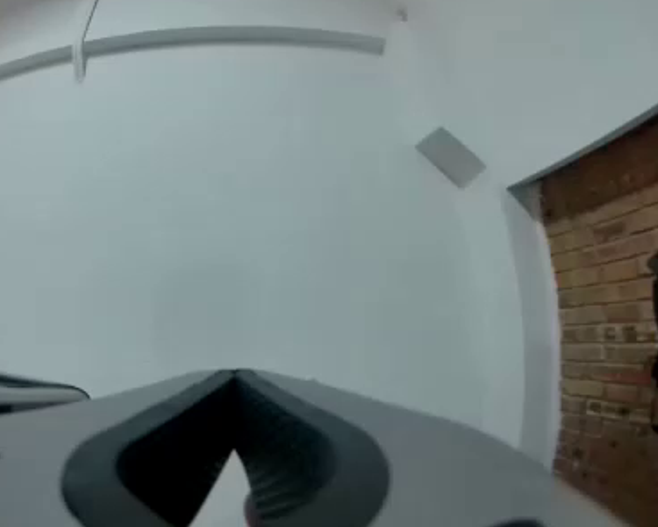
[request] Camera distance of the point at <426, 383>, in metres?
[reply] 0.824m
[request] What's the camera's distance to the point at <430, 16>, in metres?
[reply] 0.857m
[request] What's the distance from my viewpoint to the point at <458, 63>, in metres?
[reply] 0.835m
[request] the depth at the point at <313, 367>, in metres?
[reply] 0.708m
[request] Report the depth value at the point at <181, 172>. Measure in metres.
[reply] 0.625m
